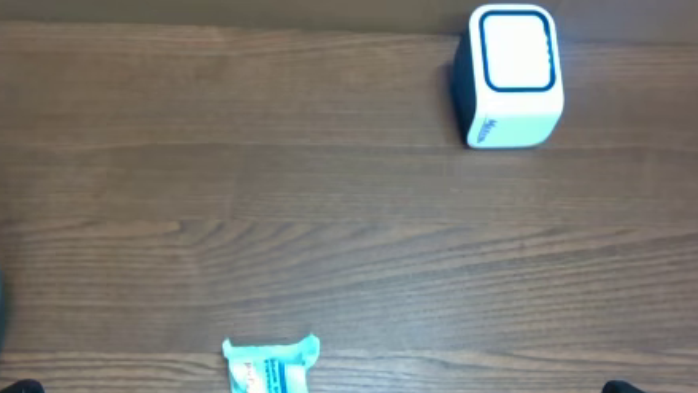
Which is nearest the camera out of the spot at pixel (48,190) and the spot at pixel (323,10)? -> The spot at pixel (48,190) is closest.
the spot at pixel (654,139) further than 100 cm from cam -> No.
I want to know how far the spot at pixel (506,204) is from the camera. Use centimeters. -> It's roughly 52.1 cm from the lens.
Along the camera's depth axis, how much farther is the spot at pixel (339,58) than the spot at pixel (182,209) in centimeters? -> Around 11.5 cm, I think.
